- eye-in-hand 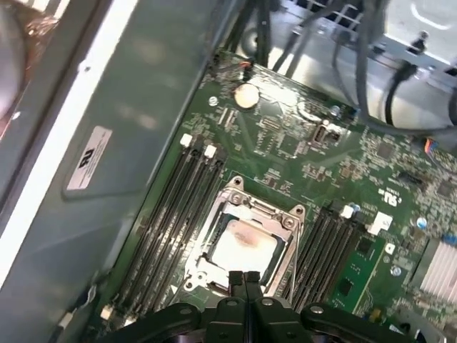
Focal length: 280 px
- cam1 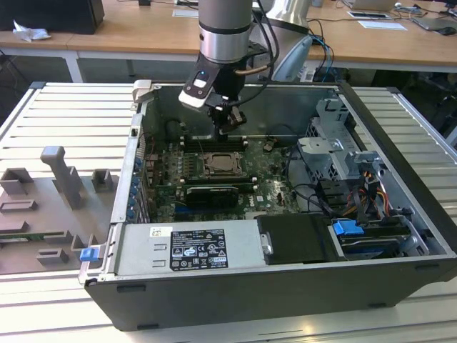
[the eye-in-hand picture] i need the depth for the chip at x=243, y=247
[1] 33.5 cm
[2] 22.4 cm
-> 2
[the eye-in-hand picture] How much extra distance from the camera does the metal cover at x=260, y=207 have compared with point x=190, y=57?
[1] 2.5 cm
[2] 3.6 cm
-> 2
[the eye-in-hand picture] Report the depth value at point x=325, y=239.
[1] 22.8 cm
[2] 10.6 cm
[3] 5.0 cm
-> 1
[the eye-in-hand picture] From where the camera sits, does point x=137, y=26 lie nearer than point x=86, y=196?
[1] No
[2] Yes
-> 2
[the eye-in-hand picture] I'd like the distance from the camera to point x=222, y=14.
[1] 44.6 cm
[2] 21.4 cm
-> 2
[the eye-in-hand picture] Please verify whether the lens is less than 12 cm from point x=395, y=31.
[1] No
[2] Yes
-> 1
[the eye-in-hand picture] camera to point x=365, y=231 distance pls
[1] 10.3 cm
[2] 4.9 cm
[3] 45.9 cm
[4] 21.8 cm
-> 4
